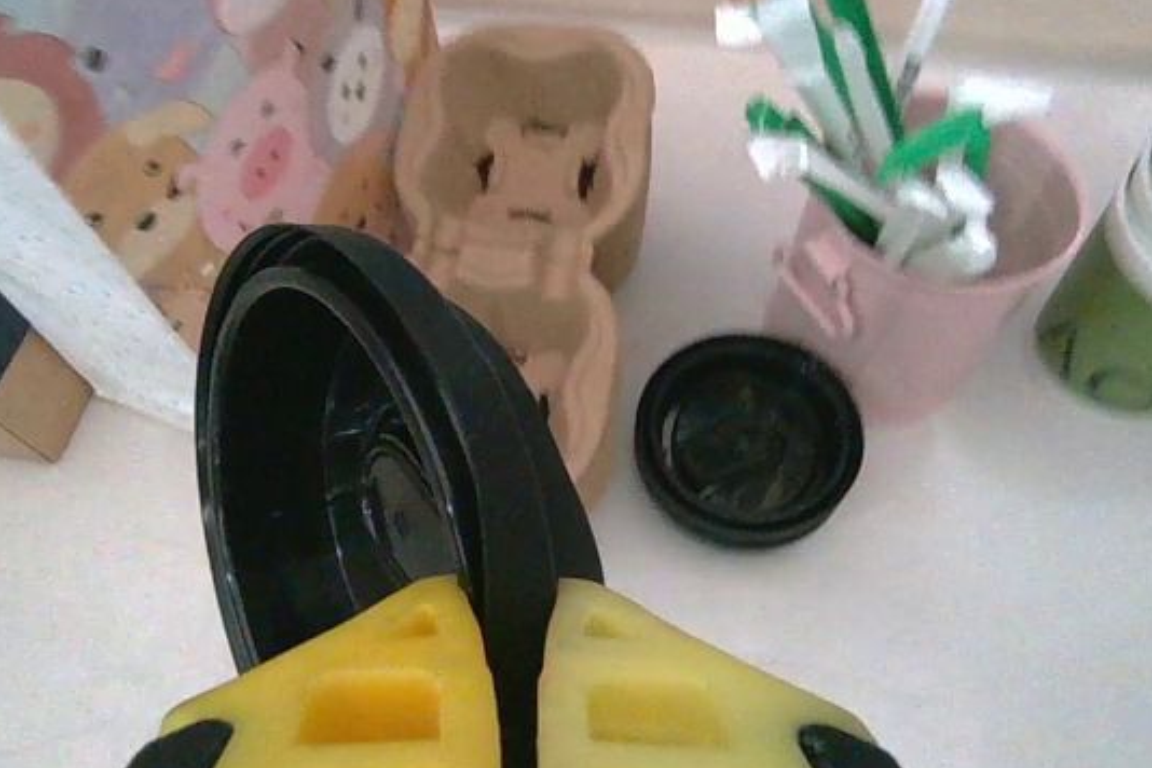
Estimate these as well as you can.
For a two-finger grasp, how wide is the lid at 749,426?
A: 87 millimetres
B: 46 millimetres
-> A: 87 millimetres
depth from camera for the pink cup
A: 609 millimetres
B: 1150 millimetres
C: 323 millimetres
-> C: 323 millimetres
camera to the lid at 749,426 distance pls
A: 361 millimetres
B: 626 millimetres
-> A: 361 millimetres
